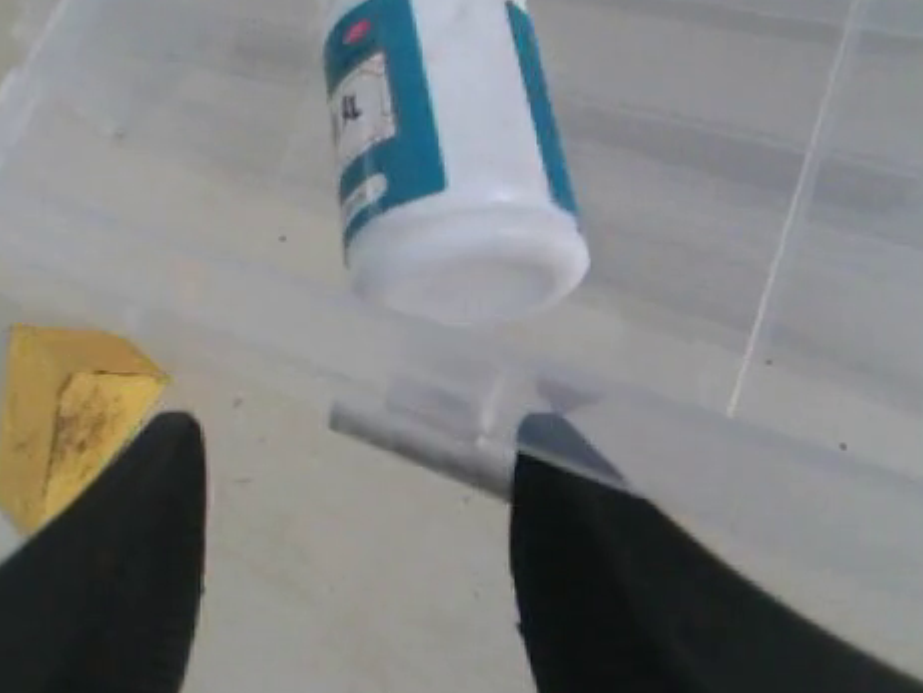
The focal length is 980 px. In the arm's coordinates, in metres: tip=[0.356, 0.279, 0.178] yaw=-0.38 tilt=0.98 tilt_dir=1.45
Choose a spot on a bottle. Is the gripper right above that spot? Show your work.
Bottle: at (435, 101)
Spot straight below the gripper: (598, 691)
Gap right in the image ≈ 0.017 m (as if seen from straight overhead; perspective puts the point's pixel left of the landing spot)
Gap up in the image ≈ 0.033 m
Image right, in the arm's axes = (cos(yaw), sin(yaw)) = (cos(-0.38), sin(-0.38)) = (0.929, -0.371)
Image up, in the arm's axes = (-sin(yaw), cos(yaw)) = (0.371, 0.929)
Move = gap right * image right + gap up * image up = 0.017 * (0.929, -0.371) + 0.033 * (0.371, 0.929) = (0.028, 0.024) m
Target = tip + move = (0.356, 0.279) + (0.028, 0.024) = (0.384, 0.303) m
Distance to move = sqrt(0.028^2 + 0.024^2) = 0.037 m
Lined up (within 0.02 m)? 0.037 >= 0.02, so no
